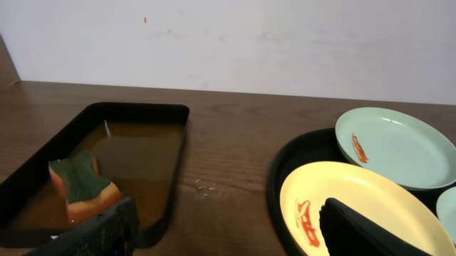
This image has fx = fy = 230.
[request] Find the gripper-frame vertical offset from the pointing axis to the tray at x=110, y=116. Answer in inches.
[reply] down: 4.0 inches
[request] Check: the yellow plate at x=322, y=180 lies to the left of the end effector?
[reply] no
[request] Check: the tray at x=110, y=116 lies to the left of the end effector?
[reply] yes
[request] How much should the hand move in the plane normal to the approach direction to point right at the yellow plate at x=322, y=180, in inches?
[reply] right: 5.3 inches; down: 5.7 inches
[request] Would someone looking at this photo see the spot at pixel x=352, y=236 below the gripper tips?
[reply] yes
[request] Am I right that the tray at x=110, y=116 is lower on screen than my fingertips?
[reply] no
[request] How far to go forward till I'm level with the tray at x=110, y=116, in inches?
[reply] ~13.2 inches
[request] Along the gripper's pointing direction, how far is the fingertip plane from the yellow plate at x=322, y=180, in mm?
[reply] ~197 millimeters
